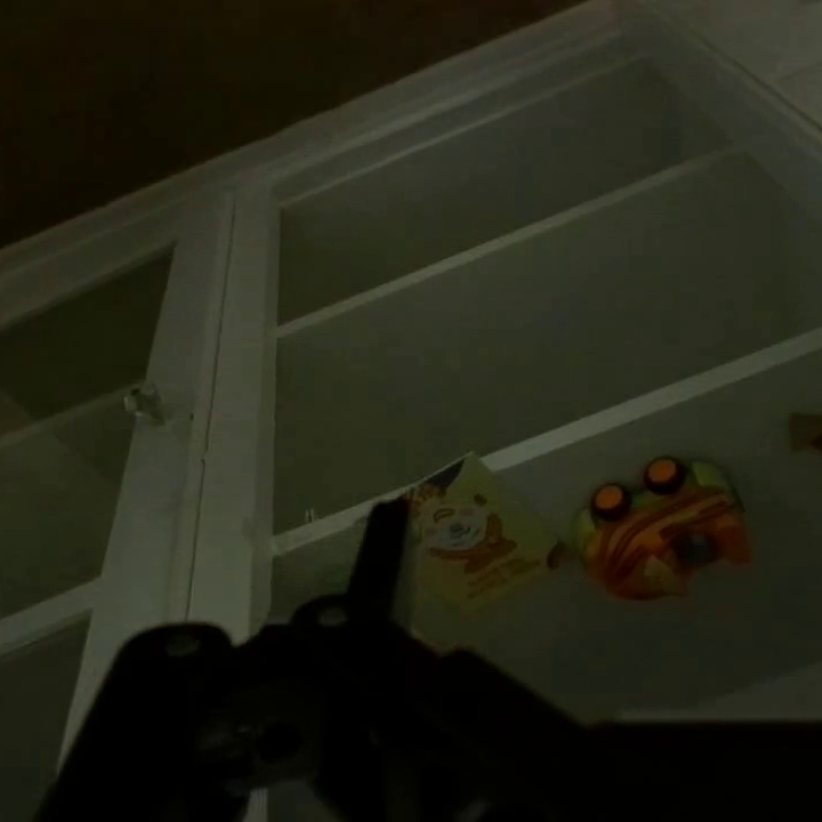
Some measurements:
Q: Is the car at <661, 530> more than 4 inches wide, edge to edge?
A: no
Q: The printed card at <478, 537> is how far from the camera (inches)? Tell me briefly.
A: Depth: 24.4 inches.
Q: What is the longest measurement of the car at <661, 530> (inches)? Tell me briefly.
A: About 4.7 inches, I think.
